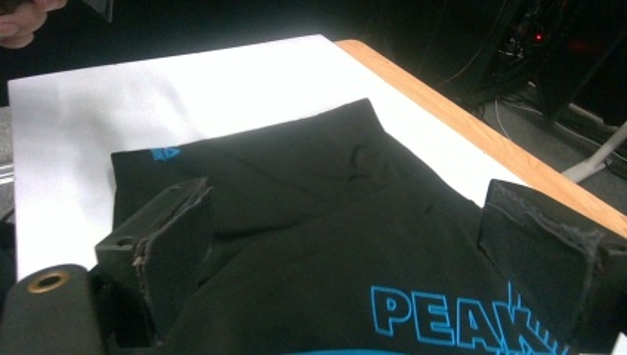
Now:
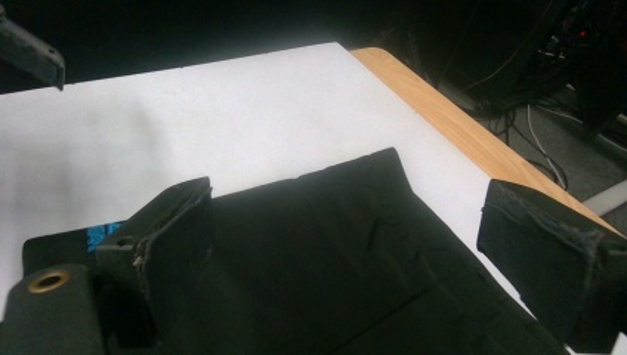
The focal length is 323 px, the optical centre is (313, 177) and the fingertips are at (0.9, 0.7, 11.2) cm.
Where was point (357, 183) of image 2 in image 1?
[334, 128]
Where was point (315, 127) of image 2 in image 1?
[306, 92]
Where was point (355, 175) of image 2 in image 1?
[332, 121]
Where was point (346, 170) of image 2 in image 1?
[325, 118]
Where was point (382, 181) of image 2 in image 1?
[357, 124]
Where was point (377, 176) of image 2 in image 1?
[353, 121]
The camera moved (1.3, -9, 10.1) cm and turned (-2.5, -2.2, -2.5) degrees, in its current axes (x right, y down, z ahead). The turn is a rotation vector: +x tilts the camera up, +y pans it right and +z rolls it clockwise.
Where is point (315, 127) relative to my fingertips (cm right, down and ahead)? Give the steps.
Match in image 1: (306, 92)
Lens distortion: small
Corrected for the turn = (306, 92) rotated by (2.5, 2.2, 2.5) degrees = (322, 77)
Shift in y = 77 - 127 = -50 px
Pixels from centre = 77 - 177 = -100 px
Depth = (focal length · move down - pixels from centre · move ahead) / shift = (323 · (-9) - (-100) · 10.1) / (-50) = (-2907 - (-1010)) / (-50) = -1897 / (-50) = 37.9 cm
Right of the camera = (x - centre x) · depth / focal length = (315 - 313) · 37.9 / 323 = 0.2 cm
Down from the camera = (y - centre y) · depth / focal length = (127 - 177) · 37.9 / 323 = -5.9 cm
Offset = (right, down, depth) - fingertips = (0.2, -5.9, 37.9) - (0.9, 0.7, 11.2) = (-0.7, -6.6, 26.7) cm
Between the fingers? no
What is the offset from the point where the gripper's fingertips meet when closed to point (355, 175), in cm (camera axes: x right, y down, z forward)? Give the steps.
Match in image 1: (332, 121)
Lens distortion: small
Corrected for the turn = (332, 121) rotated by (2.5, 2.2, 2.5) degrees = (347, 107)
Shift in y = 107 - 175 = -68 px
Pixels from centre = 107 - 177 = -70 px
Depth = (focal length · move down - pixels from centre · move ahead) / shift = (323 · (-9) - (-70) · 10.1) / (-68) = (-2907 - (-707)) / (-68) = -2200 / (-68) = 32.4 cm
Right of the camera = (x - centre x) · depth / focal length = (355 - 313) · 32.4 / 323 = 4.2 cm
Down from the camera = (y - centre y) · depth / focal length = (175 - 177) · 32.4 / 323 = -0.2 cm
Offset = (right, down, depth) - fingertips = (4.2, -0.2, 32.4) - (0.9, 0.7, 11.2) = (3.3, -0.9, 21.2) cm
Between the fingers? no
